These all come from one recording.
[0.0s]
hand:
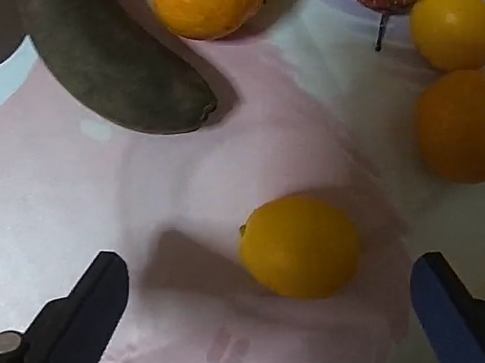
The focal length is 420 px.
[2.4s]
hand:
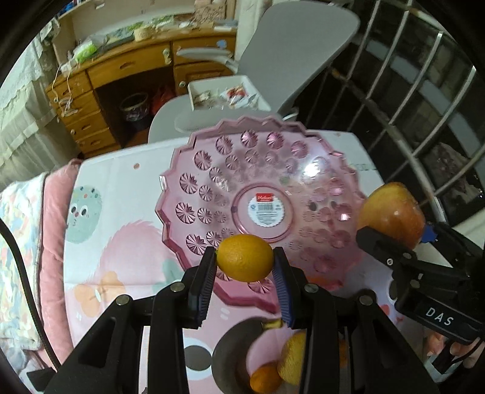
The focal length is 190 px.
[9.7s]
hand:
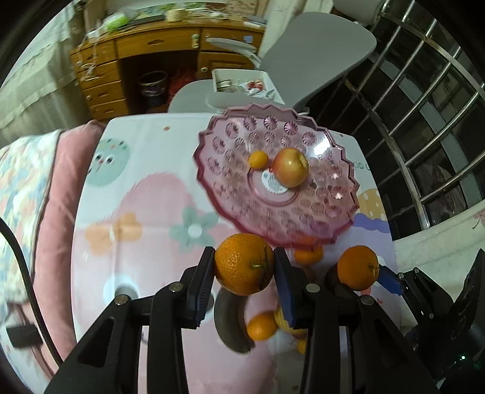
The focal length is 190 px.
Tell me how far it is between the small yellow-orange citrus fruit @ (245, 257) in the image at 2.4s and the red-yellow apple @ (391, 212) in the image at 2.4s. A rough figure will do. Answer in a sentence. I'd say 11cm.
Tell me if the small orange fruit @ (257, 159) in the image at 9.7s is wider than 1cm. yes
